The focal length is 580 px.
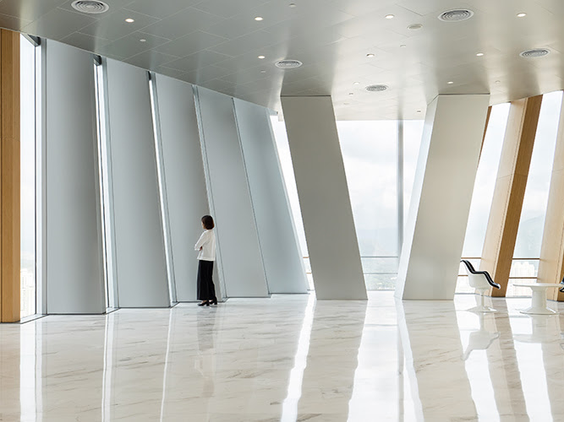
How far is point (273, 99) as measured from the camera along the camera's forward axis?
430 inches

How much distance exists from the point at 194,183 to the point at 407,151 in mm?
5243

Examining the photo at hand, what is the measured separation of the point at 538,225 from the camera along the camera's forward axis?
12.4m

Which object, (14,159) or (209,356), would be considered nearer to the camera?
(209,356)

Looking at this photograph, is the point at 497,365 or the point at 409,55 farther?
the point at 409,55

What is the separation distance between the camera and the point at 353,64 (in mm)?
8797

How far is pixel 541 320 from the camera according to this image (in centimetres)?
803

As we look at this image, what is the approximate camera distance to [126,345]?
581cm

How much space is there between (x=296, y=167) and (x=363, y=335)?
4.84 meters

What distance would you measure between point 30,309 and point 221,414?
5910mm

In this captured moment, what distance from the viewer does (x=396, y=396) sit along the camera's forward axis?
149 inches

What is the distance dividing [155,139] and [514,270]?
8125 mm

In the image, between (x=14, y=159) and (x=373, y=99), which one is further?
(x=373, y=99)

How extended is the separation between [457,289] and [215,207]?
5781mm

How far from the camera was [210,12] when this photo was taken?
6.72 m

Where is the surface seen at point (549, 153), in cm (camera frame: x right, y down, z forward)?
(563, -122, 1220)

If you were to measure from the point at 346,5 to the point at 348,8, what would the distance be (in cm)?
10

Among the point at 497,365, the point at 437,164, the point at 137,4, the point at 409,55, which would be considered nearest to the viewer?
the point at 497,365

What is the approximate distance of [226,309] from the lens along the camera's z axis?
9476 millimetres

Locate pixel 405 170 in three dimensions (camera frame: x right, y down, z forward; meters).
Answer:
(2.81, -0.93, 13.24)

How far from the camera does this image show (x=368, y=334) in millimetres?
6619

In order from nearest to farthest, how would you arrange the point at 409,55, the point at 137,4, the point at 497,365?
the point at 497,365
the point at 137,4
the point at 409,55

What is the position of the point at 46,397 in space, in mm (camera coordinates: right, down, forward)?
(-1512, 1200, 3779)
